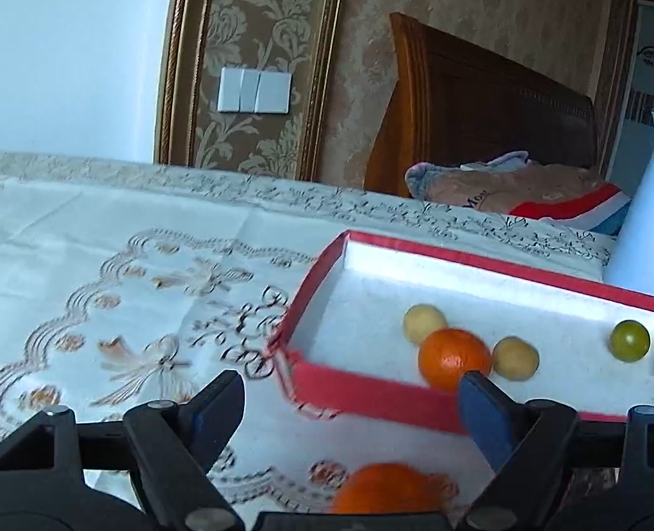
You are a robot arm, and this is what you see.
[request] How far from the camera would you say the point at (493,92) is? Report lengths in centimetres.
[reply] 153.3
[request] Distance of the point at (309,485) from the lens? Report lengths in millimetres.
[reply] 202
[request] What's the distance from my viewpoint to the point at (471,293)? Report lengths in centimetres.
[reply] 40.3
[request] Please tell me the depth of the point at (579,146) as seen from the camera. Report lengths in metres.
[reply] 2.253
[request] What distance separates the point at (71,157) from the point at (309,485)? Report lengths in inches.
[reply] 25.4
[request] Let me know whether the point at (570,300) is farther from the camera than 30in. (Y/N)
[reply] N.
